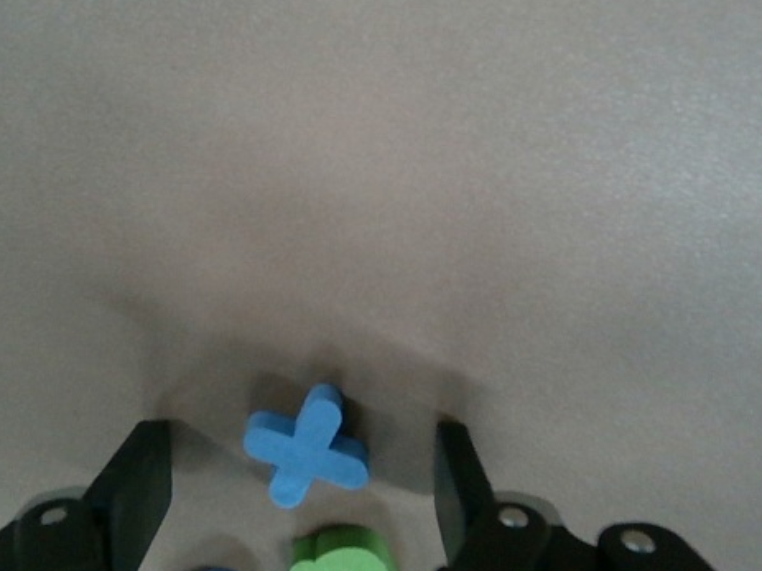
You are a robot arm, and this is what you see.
fingertips → the green n-shaped letter at 333,553 ... 2.1 cm
